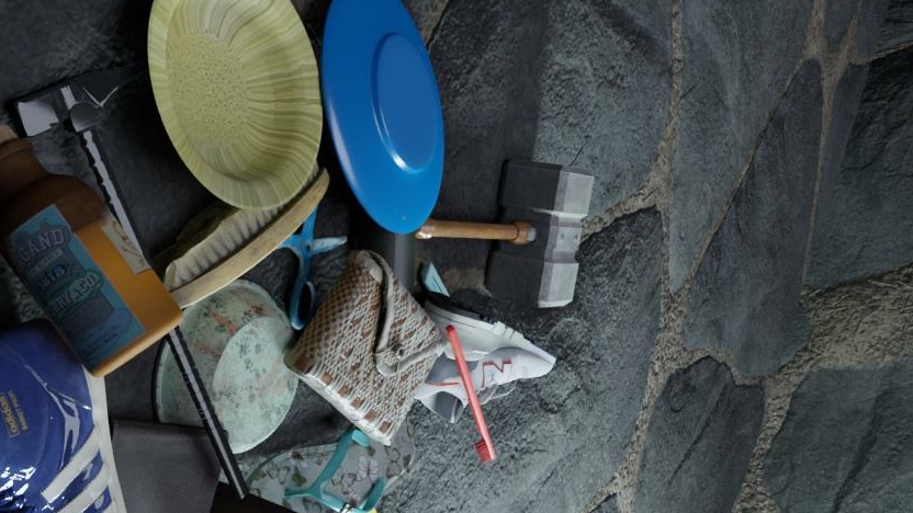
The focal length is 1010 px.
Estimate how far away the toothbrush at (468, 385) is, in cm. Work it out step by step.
Edge pixels: (448, 325), (489, 461)
Actual size across the line of sight: about 15.1 cm
Apparent size = sqrt((489 - 448)^2 + (461 - 325)^2) = 142 px
Depth = focal length * actual size / apparent size = 1010 * 15.1 / 142 = 107.4 cm
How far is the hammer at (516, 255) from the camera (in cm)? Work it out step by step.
Edge pixels: (414, 234), (581, 234)
Actual size across the line of sight: about 18.0 cm
Apparent size = 581 - 414 = 167 px
Depth = focal length * actual size / apparent size = 1010 * 18.0 / 167 = 108.9 cm
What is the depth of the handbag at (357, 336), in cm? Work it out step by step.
Edge pixels: (407, 290), (334, 409)
Actual size across the line of sight: about 12.5 cm
Apparent size = sqrt((407 - 334)^2 + (409 - 290)^2) = 140 px
Depth = focal length * actual size / apparent size = 1010 * 12.5 / 140 = 90.2 cm
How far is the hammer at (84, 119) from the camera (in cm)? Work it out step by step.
Edge pixels: (121, 66), (237, 496)
Actual size across the line of sight: about 31.1 cm
Apparent size = sqrt((237 - 121)^2 + (496 - 66)^2) = 445 px
Depth = focal length * actual size / apparent size = 1010 * 31.1 / 445 = 70.6 cm
